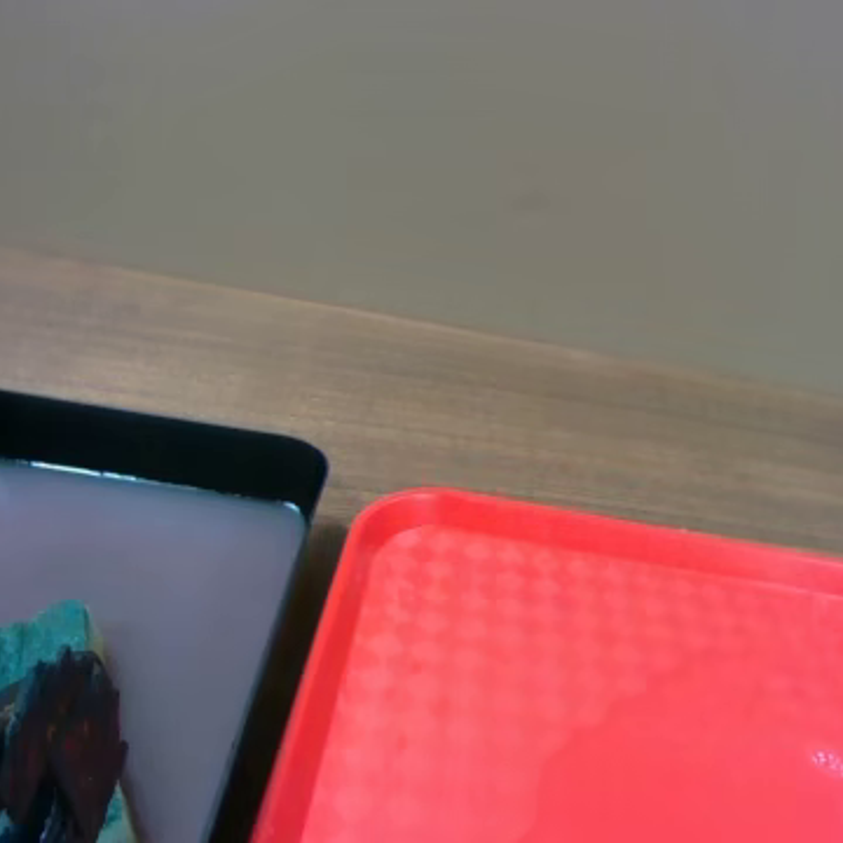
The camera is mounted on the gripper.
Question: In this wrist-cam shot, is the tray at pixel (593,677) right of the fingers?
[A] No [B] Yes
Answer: [B] Yes

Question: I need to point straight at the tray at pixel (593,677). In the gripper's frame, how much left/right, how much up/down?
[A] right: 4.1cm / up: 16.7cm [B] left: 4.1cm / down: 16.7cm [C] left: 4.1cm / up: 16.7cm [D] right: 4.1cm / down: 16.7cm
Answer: [D] right: 4.1cm / down: 16.7cm

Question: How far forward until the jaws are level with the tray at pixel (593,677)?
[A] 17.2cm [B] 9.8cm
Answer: [A] 17.2cm

